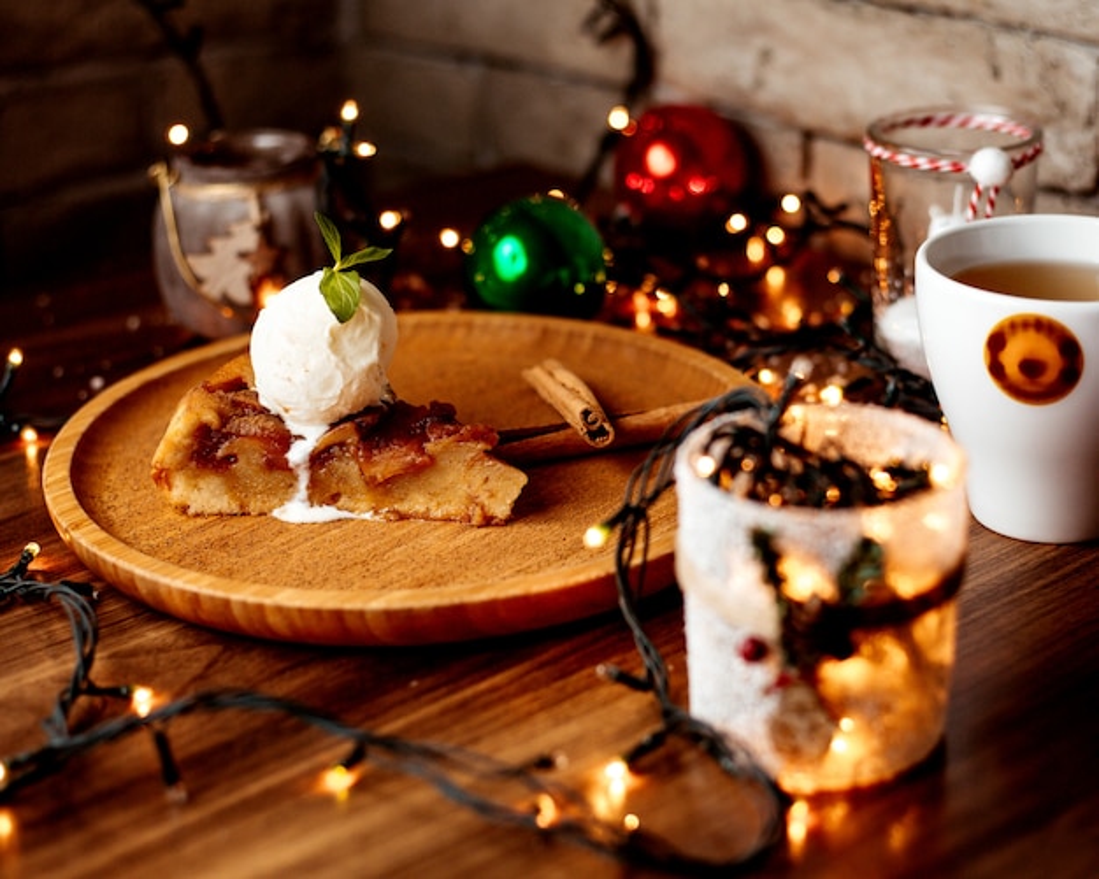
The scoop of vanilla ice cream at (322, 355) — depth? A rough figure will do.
It's about 0.70 meters away.
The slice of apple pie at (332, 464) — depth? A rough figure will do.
It's about 0.71 meters away.
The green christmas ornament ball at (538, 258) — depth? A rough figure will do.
It's about 0.85 meters away.
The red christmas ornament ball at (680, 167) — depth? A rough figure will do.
It's about 0.96 meters away.
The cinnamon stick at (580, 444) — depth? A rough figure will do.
It's about 0.74 meters away.
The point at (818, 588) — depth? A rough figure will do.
It's about 0.55 meters away.
